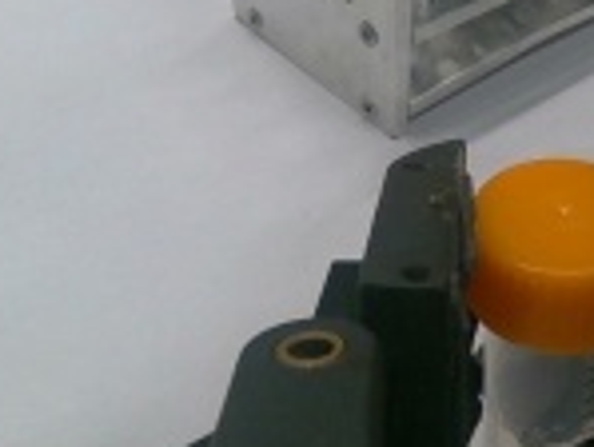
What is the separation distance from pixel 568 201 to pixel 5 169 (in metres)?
0.242

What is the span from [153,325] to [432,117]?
0.406 ft

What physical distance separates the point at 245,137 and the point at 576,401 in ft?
0.727

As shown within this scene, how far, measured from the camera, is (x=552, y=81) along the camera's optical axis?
0.319 m

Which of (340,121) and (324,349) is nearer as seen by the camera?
(324,349)

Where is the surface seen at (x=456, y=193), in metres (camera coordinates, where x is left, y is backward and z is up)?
(-0.017, -0.091, 0.003)

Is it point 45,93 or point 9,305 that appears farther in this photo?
point 45,93

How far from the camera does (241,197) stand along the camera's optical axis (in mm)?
286

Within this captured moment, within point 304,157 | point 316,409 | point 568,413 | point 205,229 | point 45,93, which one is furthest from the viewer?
point 45,93

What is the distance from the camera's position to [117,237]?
0.909 ft

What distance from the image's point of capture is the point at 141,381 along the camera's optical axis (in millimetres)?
238

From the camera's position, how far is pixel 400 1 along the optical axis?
0.865ft

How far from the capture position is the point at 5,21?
1.203 feet

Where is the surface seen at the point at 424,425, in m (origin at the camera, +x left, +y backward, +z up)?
(-0.012, -0.080, -0.019)

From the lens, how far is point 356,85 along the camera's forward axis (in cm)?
30.5

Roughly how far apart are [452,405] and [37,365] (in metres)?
0.185

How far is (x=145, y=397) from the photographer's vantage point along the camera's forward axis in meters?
0.235
